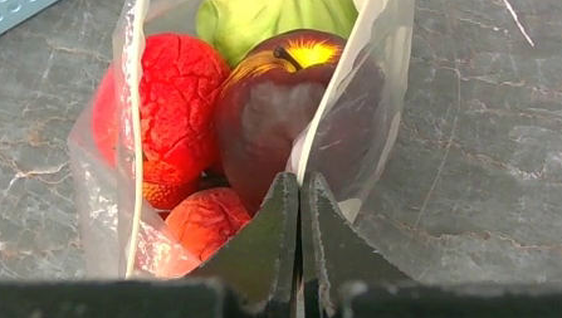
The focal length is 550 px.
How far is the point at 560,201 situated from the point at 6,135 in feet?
1.26

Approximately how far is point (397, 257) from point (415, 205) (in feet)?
0.12

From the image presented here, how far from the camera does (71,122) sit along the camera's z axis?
1.301ft

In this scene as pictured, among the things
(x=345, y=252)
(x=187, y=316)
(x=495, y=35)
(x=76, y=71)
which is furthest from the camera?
(x=76, y=71)

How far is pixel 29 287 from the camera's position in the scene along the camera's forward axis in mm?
35

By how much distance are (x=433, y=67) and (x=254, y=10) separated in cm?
17.0

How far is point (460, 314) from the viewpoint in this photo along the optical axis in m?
0.03

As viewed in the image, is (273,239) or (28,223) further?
(28,223)

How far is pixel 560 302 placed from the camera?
33 millimetres

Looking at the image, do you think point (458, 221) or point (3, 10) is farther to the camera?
point (3, 10)

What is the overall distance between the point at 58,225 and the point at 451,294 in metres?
0.38

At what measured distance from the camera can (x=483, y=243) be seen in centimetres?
34.0

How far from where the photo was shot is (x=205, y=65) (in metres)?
0.24

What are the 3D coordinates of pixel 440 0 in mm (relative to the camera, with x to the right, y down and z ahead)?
(117, -116, 386)

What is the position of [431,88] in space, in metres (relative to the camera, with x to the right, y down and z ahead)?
(0.105, -0.049, 0.370)

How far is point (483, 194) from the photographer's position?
0.35m

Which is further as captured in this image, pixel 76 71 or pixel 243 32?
pixel 76 71

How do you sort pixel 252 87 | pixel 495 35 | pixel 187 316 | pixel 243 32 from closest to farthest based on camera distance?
1. pixel 187 316
2. pixel 252 87
3. pixel 243 32
4. pixel 495 35

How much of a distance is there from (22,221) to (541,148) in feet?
1.16

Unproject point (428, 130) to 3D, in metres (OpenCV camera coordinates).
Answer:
(0.100, -0.020, 0.363)

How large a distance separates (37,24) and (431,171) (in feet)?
1.04

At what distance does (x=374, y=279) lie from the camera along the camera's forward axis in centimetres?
8.0

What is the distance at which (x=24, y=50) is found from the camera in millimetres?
416
